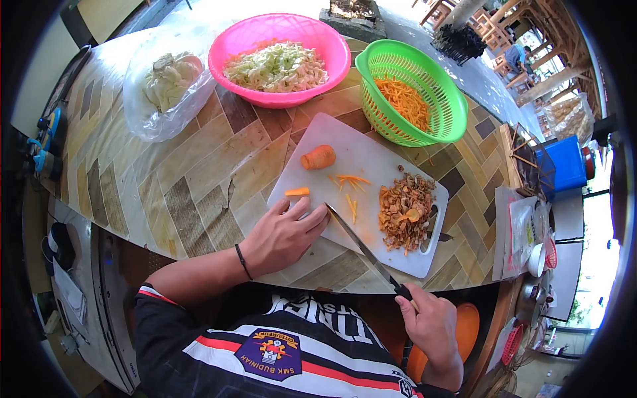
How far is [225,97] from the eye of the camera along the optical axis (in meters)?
0.335

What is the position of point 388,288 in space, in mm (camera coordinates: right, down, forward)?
(133, 175, 333)

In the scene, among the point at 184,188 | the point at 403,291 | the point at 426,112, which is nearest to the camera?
the point at 403,291

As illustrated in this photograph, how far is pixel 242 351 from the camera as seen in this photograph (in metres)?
0.145

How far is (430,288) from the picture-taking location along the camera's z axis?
0.349 metres

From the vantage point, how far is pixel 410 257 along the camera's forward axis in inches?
13.46

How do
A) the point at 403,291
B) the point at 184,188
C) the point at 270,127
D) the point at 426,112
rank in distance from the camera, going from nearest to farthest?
the point at 403,291
the point at 184,188
the point at 270,127
the point at 426,112

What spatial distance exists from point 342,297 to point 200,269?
0.816 m

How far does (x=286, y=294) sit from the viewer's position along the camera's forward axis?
318mm

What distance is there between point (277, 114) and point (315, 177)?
13.7cm

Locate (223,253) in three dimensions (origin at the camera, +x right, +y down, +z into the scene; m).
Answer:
(-0.123, 0.079, 0.243)

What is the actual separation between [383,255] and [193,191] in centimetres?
34.0

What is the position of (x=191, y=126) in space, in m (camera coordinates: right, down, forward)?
(-0.231, -0.123, 0.312)

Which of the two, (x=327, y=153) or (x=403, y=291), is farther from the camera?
(x=327, y=153)

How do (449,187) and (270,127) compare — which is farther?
(449,187)

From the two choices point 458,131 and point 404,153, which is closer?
point 458,131

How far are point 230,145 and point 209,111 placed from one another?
0.088 meters

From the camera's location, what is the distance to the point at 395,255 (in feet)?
1.103

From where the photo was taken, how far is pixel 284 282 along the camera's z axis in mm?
297

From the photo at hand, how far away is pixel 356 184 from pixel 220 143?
9.67 inches

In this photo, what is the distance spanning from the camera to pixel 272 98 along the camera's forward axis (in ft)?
0.842

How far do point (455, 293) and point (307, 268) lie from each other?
700 mm

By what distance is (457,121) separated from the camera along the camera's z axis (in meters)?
0.308
